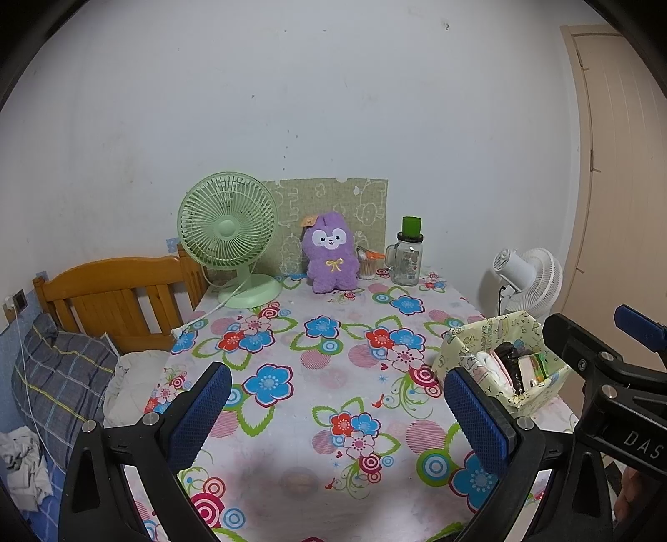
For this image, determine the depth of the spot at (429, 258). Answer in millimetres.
847 mm
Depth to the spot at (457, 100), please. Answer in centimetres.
59.5 cm
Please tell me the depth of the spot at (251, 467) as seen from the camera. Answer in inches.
10.1 in
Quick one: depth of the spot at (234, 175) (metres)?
0.442 m
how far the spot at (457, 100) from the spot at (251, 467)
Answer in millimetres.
1043 mm
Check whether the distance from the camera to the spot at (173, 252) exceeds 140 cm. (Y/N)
N
